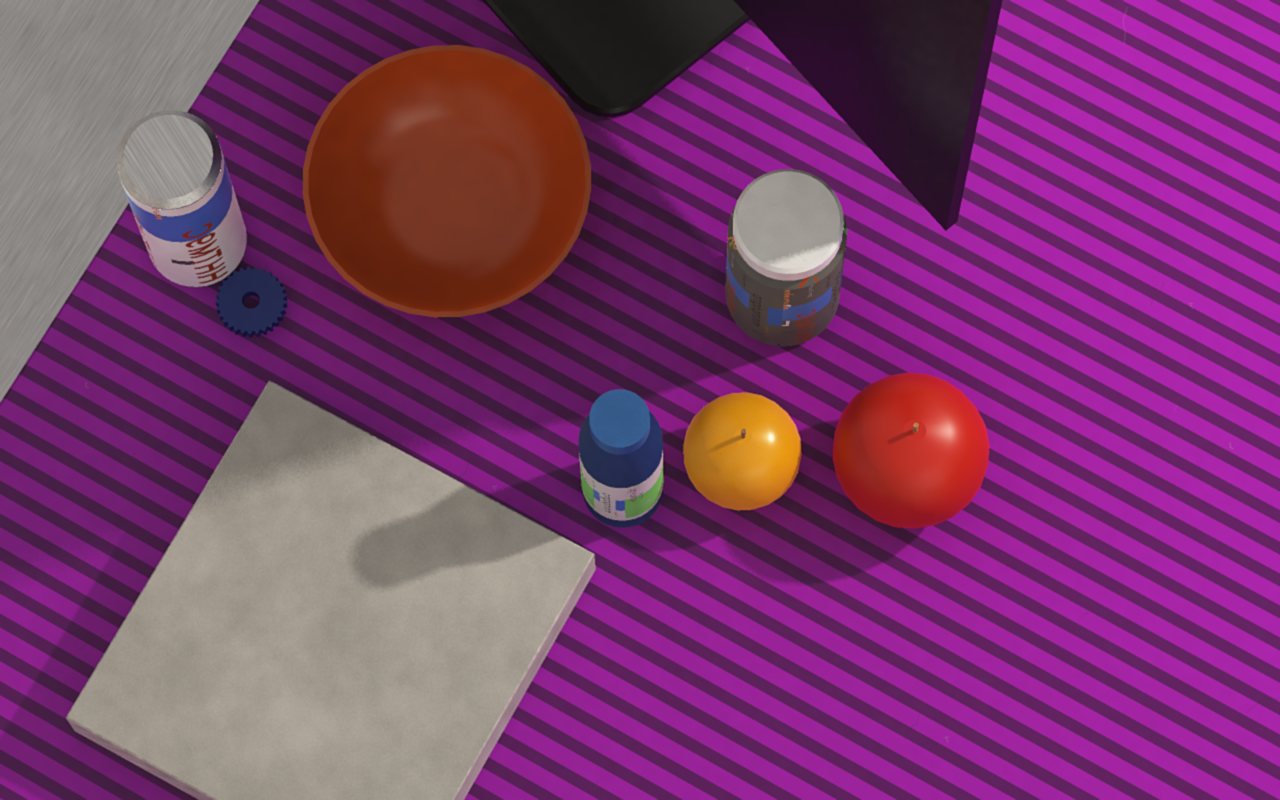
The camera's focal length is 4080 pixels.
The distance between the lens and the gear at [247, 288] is 7.1 ft.
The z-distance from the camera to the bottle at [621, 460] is 6.7 ft.
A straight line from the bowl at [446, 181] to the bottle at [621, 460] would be 0.8 ft long.
